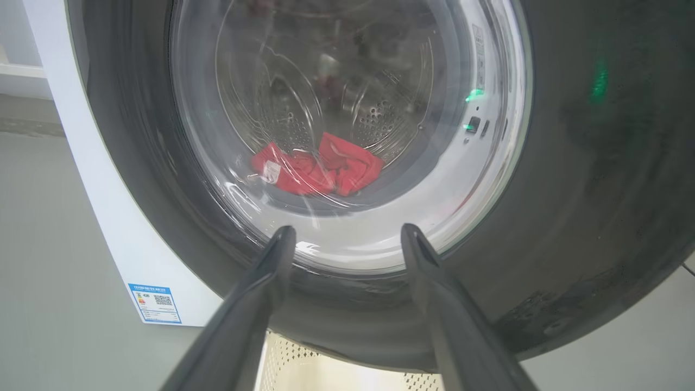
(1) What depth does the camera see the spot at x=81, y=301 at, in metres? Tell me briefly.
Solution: It's about 0.495 meters away.
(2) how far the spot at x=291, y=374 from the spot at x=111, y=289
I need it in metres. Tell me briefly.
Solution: The distance is about 0.417 meters.
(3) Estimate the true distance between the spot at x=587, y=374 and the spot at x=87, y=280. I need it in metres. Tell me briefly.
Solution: About 1.058 meters, straight-line.
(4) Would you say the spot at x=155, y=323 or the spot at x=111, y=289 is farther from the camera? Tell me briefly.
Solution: It would be the spot at x=111, y=289.
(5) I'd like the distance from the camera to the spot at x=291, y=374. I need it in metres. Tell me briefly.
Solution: Somewhere near 0.442 meters.
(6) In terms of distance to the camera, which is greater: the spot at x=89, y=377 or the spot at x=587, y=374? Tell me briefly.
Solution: The spot at x=587, y=374 sits farther back.
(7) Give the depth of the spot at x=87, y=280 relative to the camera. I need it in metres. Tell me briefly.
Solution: 0.534 meters.
